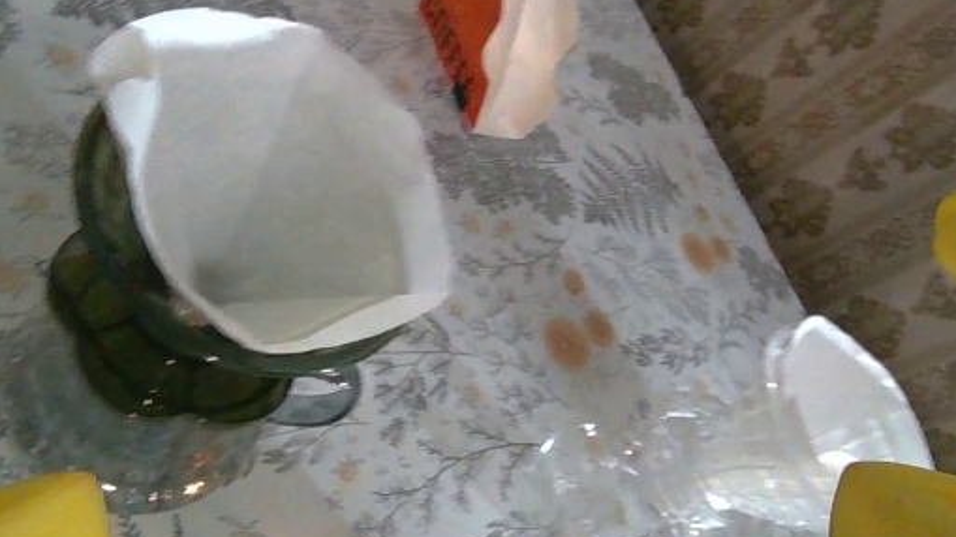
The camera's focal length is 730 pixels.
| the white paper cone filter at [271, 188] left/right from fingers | Left by 7 centimeters |
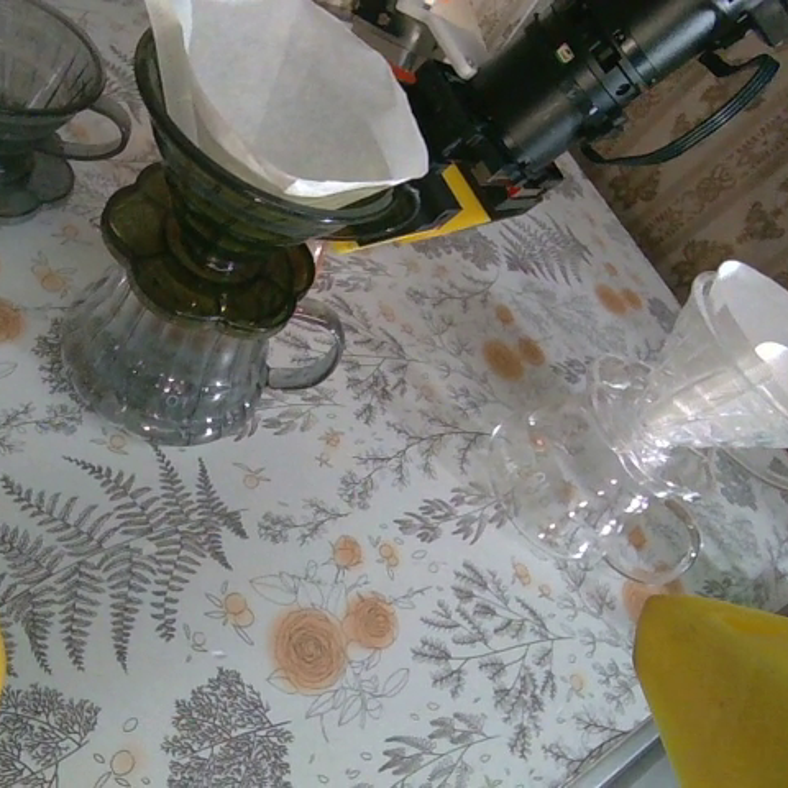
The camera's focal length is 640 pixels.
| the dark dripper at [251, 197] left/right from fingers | Left by 2 centimeters |
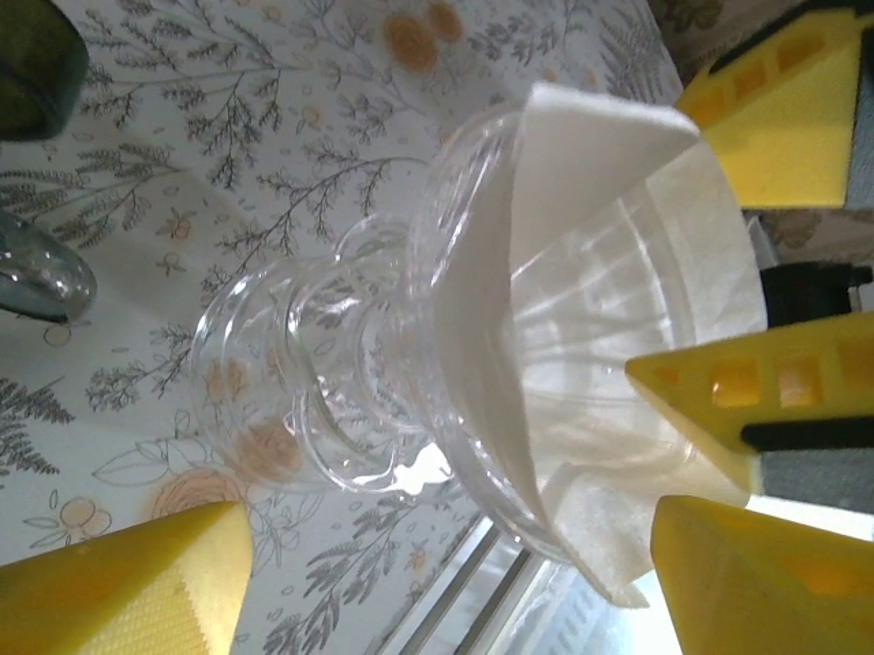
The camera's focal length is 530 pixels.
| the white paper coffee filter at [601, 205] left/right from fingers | Right by 4 centimeters |
